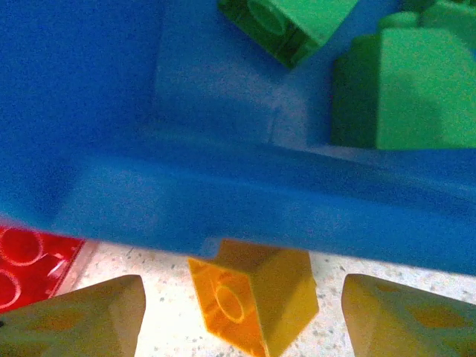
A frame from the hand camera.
For the fingers to line up with the blue tray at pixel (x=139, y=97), the hand should shift 0.03 m left.
Seen from the hand camera, aiming at the green lego at pixel (x=405, y=79) calls for a shift up.
In the left-right direction, the green lego at pixel (x=405, y=79) is displaced from the claw by 0.04 m right.
Looking down the gripper's axis, the fingertips are behind the blue tray by 0.02 m.
The distance between the camera and the green lego at pixel (x=405, y=79) comes out to 0.07 m.
Relative to where the jaws point in the wrist view, the blue tray is 0.06 m up.
